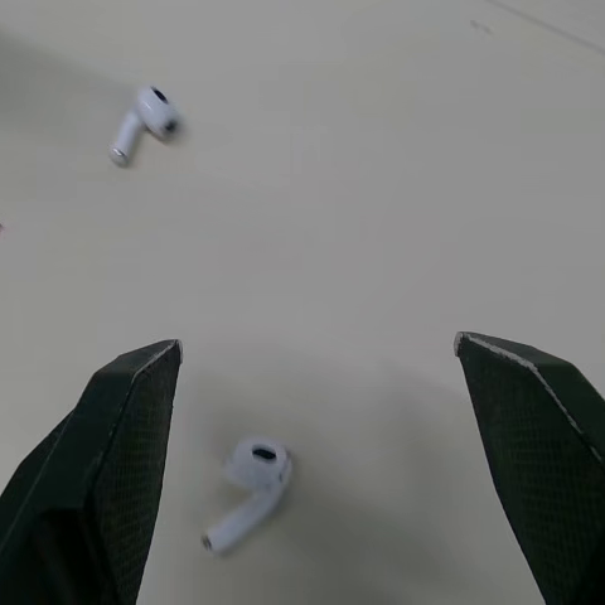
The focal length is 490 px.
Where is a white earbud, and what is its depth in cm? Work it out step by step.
Pixel: (260, 465)
Edge pixels: (232, 546), (268, 439)
Size in pixels = sqrt((268 - 232)**2 + (546 - 439)**2) = 113 px
Actual size ~ 2.8 cm
Depth = focal length * actual size / size in pixels = 490 * 2.8 / 113 = 12.1 cm
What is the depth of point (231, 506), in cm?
12.8
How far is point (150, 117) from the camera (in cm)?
18.1
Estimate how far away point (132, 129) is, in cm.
18.2
